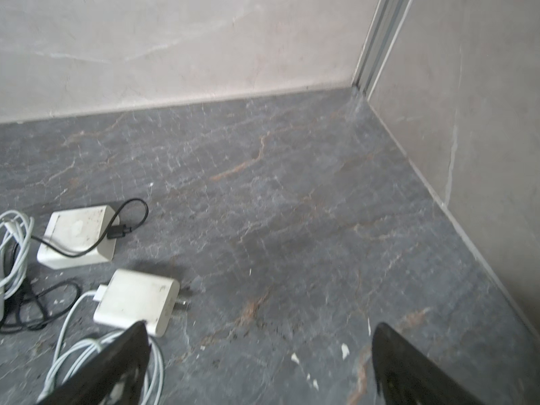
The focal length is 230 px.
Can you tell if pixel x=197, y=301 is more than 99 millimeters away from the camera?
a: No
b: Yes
b
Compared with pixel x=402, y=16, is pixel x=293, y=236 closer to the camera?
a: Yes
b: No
a
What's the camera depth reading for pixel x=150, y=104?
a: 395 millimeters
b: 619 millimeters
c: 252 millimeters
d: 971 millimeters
a
